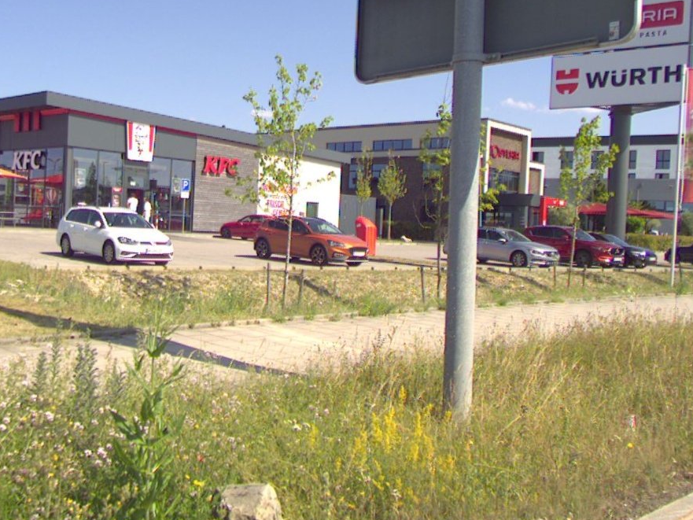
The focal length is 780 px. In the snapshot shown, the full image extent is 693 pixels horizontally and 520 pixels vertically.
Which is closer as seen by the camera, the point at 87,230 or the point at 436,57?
the point at 436,57

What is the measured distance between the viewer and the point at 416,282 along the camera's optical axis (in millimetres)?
24205

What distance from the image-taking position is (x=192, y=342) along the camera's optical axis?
8238 mm

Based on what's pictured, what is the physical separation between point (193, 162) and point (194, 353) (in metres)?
37.6

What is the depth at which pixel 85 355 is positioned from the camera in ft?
23.5

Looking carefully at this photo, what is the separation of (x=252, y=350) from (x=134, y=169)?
34.4 meters

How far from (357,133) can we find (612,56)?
24.0 m

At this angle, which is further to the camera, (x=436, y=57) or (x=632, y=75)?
(x=632, y=75)

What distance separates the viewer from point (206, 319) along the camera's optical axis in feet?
31.9

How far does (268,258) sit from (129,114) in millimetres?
17305

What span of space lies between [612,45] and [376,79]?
169 feet

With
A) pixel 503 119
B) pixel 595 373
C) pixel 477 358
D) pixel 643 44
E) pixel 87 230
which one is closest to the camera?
pixel 477 358

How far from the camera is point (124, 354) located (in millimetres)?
7380

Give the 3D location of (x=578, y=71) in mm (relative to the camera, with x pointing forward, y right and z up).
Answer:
(55729, 15049, 12094)

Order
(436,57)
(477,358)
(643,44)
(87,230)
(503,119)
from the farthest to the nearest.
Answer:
(503,119) → (643,44) → (87,230) → (477,358) → (436,57)

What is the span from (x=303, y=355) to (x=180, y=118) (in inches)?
1447

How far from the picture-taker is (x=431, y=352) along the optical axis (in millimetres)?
7527

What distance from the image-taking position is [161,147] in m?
41.9

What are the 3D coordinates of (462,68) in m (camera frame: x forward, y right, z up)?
(6.38, 0.88, 1.45)

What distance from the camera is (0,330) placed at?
782 cm

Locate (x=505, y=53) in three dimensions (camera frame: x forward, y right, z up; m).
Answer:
(6.38, 1.20, 1.55)

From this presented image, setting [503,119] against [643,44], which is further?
[503,119]

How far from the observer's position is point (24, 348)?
720cm
